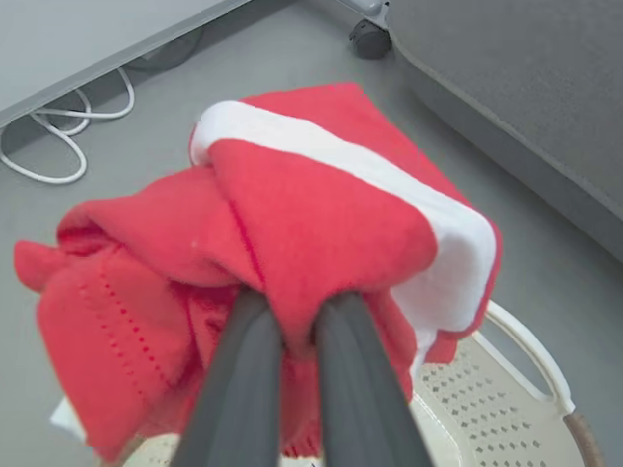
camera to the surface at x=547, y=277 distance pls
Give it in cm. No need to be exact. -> around 48 cm
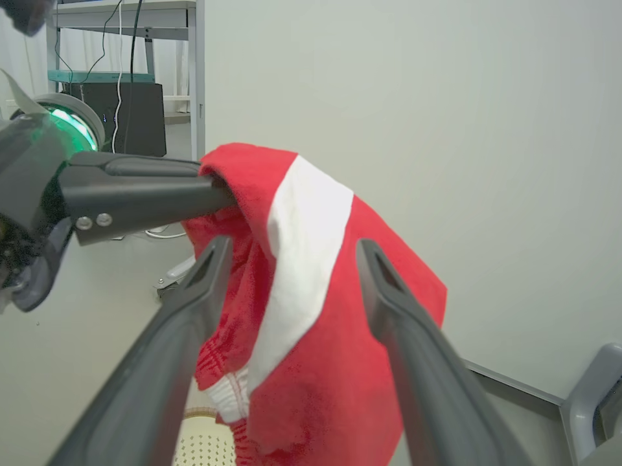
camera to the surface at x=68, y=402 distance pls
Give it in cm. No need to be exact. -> around 58 cm
